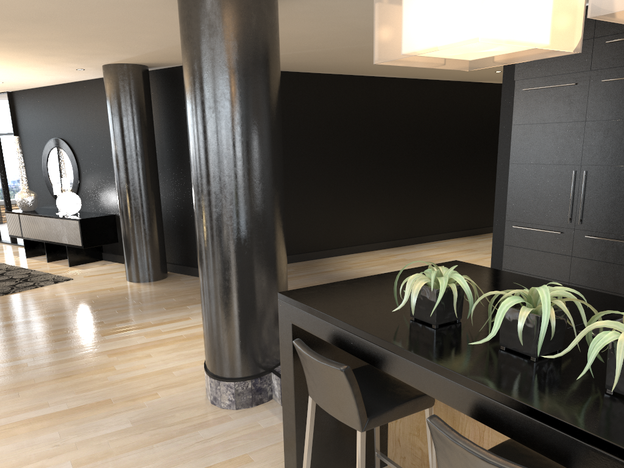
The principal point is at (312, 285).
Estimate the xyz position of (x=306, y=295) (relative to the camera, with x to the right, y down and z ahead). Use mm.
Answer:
(-24, 44, 2468)

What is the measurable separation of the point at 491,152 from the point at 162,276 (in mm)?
6441

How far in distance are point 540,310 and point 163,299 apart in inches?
208

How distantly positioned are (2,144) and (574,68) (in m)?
9.53

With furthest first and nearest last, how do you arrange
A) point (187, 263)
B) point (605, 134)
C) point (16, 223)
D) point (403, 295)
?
1. point (16, 223)
2. point (187, 263)
3. point (605, 134)
4. point (403, 295)

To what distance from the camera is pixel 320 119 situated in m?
7.93

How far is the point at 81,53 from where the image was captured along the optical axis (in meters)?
5.76

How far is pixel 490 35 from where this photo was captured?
1732 mm

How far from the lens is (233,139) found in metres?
3.24

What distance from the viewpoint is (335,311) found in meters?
2.22

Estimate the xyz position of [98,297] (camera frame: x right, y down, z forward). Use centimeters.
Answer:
(-260, 14, 654)

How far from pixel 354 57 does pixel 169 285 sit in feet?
12.0

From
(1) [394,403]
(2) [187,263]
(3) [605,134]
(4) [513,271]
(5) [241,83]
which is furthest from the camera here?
(2) [187,263]

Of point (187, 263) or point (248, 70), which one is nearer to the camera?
point (248, 70)

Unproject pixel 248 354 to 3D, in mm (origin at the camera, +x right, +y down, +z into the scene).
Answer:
(-427, 465, 3603)

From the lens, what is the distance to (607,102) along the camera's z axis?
415 centimetres

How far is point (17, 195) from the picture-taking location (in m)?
8.85

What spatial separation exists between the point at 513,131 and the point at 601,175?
936mm

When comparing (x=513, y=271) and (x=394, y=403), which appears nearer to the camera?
(x=394, y=403)

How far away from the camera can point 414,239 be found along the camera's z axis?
9.38 meters

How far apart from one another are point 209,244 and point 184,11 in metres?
1.36

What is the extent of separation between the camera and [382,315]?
2156 millimetres
